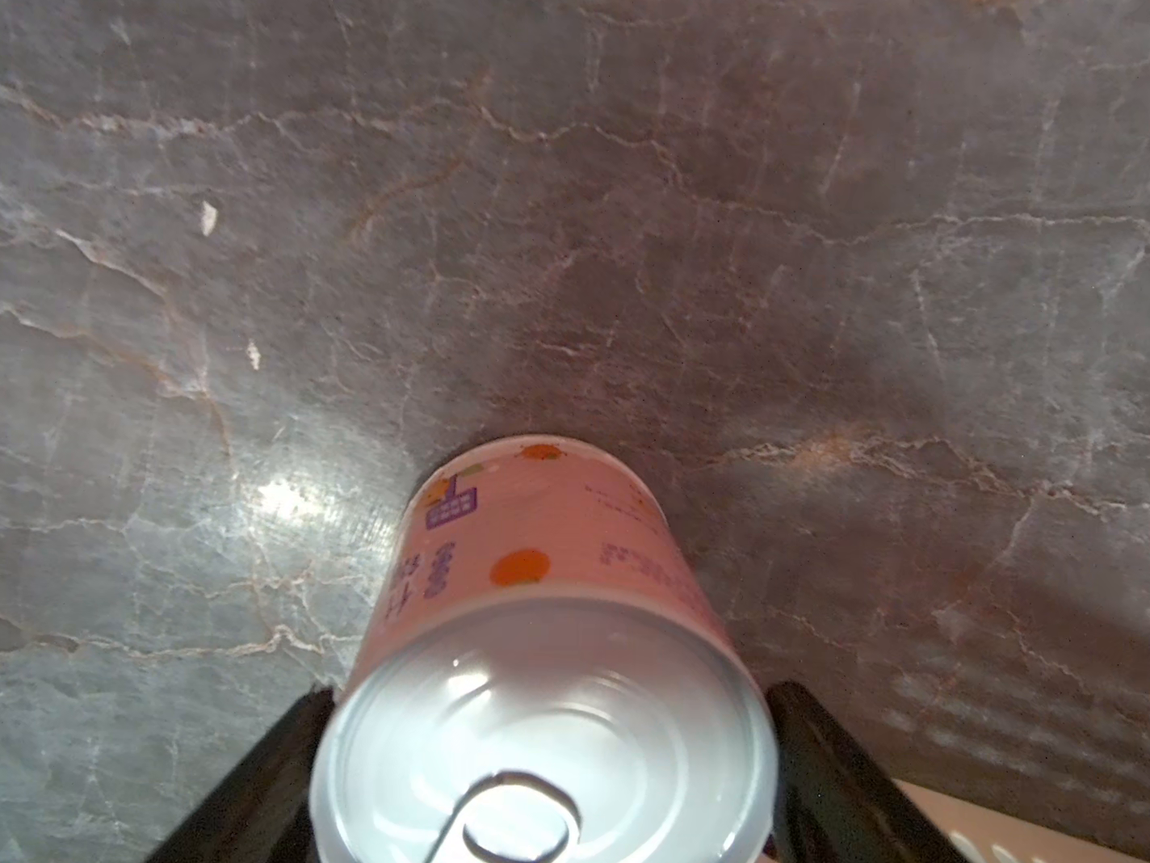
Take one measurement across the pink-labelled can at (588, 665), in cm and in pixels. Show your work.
Real size ~ 5.6 cm
Edge pixels: (355, 665), (743, 665)
Apparent size = 743 - 355 = 388 px
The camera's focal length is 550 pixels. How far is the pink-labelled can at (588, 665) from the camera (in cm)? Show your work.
Depth = focal length * real size / apparent size = 550 * 5.6 / 388 = 7.9 cm
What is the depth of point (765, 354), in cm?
13.3
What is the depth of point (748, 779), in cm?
8.3
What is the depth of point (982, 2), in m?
0.114
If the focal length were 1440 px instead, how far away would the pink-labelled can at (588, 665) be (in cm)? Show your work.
Depth = focal length * real size / apparent size = 1440 * 5.6 / 388 = 20.8 cm
